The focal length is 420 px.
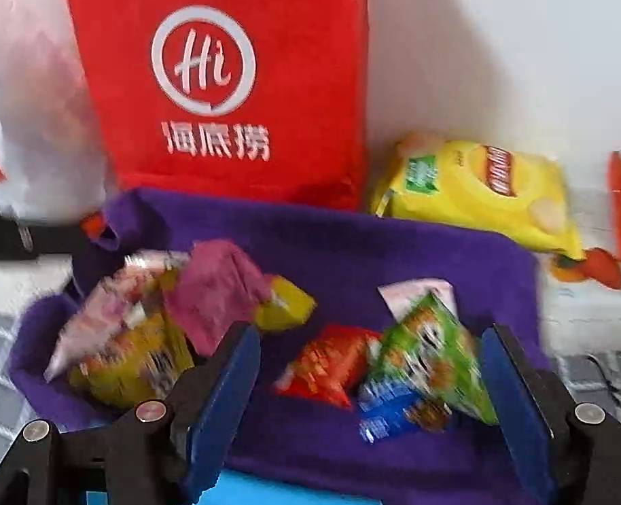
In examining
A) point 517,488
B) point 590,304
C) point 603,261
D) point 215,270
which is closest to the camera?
point 517,488

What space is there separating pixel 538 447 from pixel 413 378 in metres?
0.16

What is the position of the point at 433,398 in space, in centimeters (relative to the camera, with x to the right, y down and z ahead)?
(6.8, 8.5, 22.2)

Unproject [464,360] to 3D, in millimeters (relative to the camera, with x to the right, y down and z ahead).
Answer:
(80, 59, 208)

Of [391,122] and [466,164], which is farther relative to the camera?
[391,122]

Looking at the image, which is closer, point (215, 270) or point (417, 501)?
point (417, 501)

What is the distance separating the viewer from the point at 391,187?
33.6 cm

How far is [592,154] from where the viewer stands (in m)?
0.37

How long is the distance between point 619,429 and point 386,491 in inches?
5.70

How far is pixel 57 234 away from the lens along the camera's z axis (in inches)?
6.40

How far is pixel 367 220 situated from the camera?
1.058ft

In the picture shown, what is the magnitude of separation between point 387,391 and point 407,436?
3.0 centimetres

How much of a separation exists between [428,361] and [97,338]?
0.626ft

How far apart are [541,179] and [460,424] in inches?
9.48

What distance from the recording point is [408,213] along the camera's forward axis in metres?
0.33

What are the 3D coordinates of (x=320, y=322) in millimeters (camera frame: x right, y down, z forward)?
(6, 49, 293)

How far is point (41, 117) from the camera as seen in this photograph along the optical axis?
1.017ft

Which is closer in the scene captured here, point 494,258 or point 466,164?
point 494,258

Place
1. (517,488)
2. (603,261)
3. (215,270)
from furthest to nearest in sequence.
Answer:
(603,261), (215,270), (517,488)

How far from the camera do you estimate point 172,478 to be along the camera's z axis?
66 mm

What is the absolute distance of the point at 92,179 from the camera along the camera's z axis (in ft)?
1.23

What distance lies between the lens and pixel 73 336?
0.22 metres

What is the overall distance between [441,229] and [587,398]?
0.554 ft
